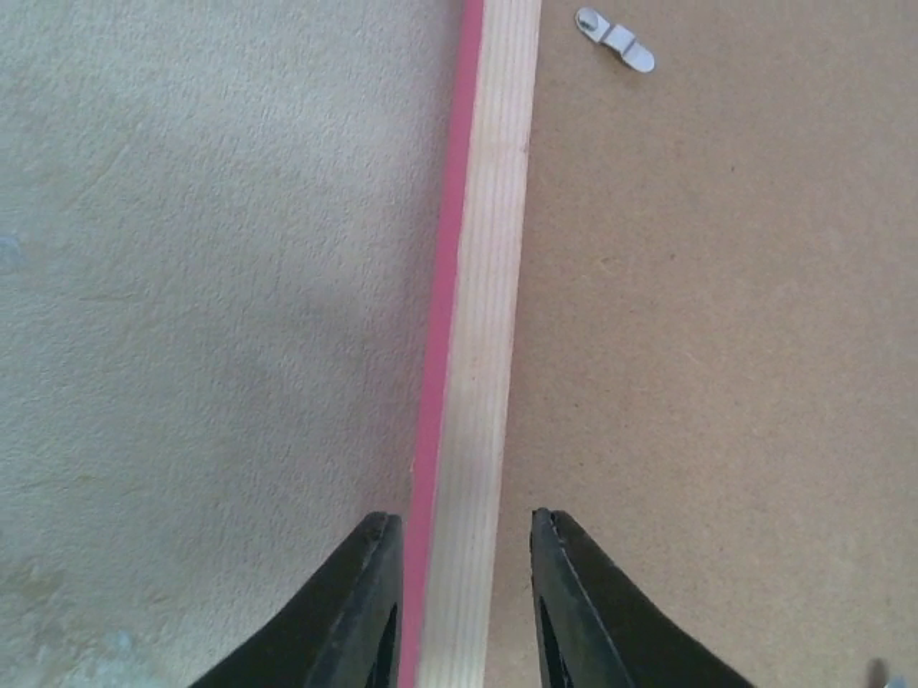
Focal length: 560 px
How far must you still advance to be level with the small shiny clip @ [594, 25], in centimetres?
11.1 centimetres or so.
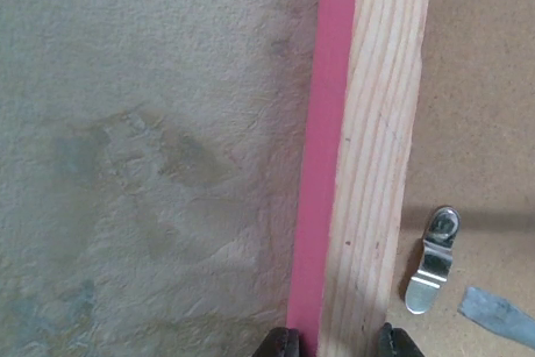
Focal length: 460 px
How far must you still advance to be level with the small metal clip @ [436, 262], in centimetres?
1.1 centimetres or so.
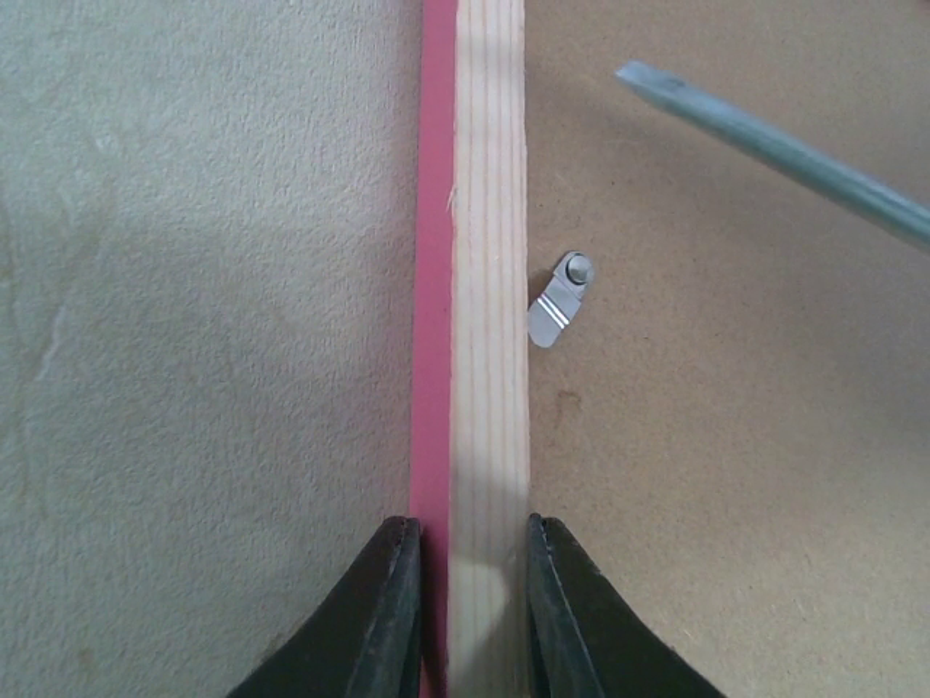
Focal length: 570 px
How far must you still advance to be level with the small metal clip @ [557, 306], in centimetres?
3.0 centimetres or so.
